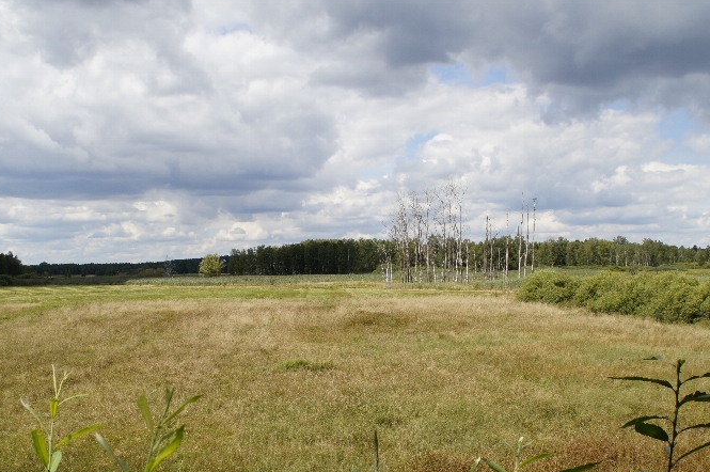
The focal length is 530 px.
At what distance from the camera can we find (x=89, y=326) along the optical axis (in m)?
23.7

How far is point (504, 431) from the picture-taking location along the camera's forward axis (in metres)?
9.25

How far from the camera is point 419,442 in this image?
8703mm

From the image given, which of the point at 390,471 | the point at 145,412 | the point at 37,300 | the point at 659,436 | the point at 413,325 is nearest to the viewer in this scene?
the point at 145,412

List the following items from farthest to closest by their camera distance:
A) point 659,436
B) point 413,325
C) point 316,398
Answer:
point 413,325 → point 316,398 → point 659,436

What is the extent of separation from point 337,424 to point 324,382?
3.26 meters

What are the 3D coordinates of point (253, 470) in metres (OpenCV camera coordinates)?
(-1.50, 3.47, 7.53)

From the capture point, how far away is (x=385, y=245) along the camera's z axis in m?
78.7

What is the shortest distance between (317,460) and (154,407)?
5.07 meters

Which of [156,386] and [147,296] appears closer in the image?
[156,386]

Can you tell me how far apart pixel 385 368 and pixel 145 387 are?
20.7 ft

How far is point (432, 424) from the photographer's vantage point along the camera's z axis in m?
9.75

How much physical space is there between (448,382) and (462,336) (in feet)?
24.3

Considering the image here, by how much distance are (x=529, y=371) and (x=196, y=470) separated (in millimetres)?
9638

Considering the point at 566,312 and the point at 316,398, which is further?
the point at 566,312

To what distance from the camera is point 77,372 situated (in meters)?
14.7

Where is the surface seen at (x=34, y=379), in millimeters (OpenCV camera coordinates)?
(-8719, 3932, 14019)

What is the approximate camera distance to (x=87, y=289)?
7012 cm

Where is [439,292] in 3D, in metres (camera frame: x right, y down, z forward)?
(8.22, 5.60, 51.28)

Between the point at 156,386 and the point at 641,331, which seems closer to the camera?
the point at 156,386

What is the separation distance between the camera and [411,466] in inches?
296

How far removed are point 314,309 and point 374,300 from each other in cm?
689

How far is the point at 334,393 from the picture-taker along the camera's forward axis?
11.9 m
